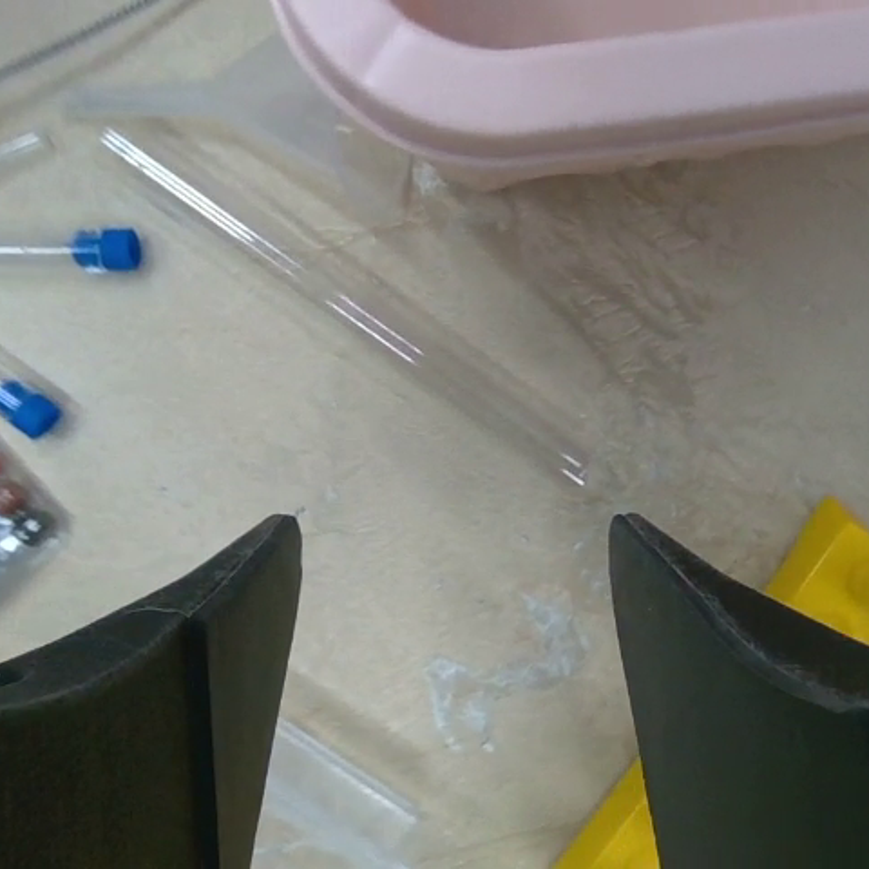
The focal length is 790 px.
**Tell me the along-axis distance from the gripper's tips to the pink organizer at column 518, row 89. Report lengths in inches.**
0.7 in

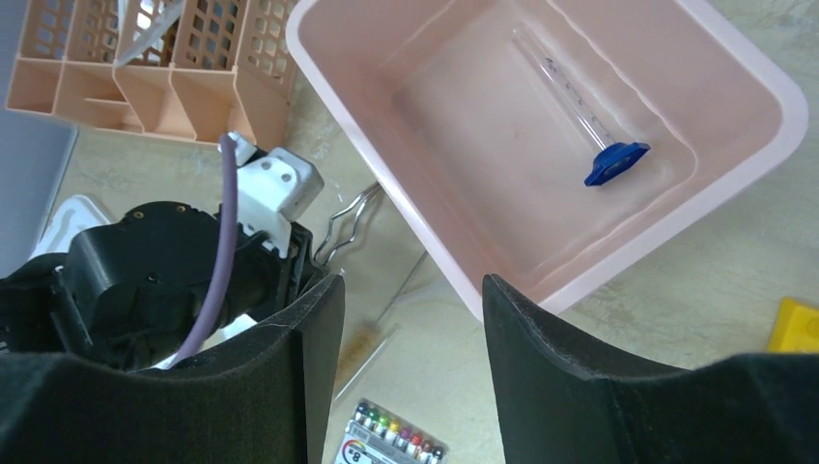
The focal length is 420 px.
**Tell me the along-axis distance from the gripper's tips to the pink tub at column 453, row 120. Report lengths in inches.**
10.7 in

